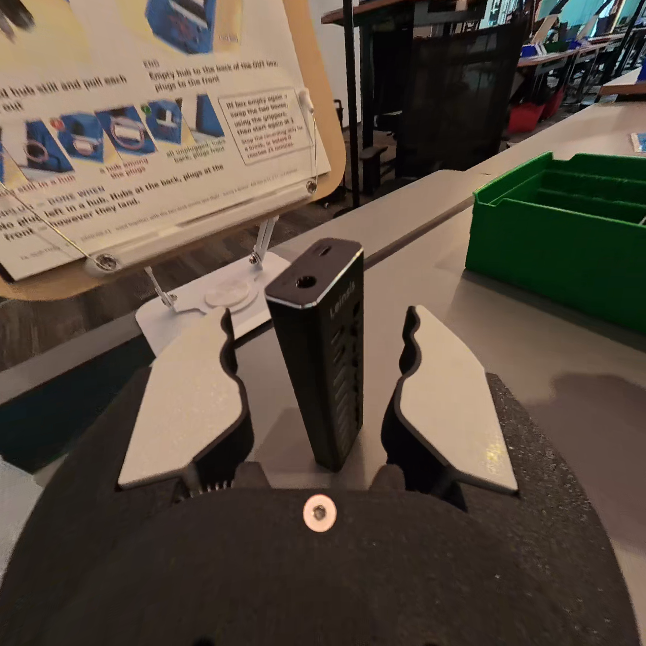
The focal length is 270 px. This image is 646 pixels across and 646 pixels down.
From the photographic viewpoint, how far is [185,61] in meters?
0.211

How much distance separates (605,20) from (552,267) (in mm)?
7185

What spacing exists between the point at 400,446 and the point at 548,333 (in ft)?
0.995

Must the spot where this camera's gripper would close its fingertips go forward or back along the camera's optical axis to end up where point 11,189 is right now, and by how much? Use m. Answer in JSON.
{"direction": "forward", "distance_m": 0.029}

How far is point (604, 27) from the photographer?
415.6 centimetres

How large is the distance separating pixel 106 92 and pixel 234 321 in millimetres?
225

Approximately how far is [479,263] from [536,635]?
38.7 centimetres

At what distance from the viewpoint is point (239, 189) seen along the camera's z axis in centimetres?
24.8

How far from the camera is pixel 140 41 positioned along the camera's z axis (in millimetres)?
195

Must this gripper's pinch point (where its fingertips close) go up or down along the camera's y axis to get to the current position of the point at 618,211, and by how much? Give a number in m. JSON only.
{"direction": "up", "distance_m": 0.143}

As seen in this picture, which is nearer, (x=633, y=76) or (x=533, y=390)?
(x=533, y=390)

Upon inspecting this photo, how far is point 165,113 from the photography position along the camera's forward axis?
0.211 meters

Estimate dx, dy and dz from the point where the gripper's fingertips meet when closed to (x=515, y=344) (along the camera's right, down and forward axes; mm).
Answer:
(199, 30, 134)

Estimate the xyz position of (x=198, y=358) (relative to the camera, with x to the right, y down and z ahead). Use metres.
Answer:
(-0.041, 0.012, 0.090)

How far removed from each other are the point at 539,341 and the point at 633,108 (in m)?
1.579

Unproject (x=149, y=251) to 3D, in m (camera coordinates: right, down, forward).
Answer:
(-0.132, -0.054, 0.206)

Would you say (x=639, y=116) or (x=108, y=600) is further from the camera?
(x=639, y=116)

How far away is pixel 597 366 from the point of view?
0.250 m

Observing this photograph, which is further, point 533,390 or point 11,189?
point 533,390

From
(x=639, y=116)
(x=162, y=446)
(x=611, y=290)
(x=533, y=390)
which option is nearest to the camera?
(x=162, y=446)

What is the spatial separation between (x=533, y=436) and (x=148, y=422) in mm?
97

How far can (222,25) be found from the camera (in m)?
0.220

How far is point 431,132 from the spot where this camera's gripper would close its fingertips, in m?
1.596

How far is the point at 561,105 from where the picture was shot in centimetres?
428.1

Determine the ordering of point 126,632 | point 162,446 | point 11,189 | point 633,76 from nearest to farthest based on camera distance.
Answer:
point 126,632 → point 162,446 → point 11,189 → point 633,76

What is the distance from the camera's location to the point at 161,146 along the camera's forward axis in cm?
21.3

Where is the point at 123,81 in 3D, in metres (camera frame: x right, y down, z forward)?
(-0.142, -0.172, 0.193)
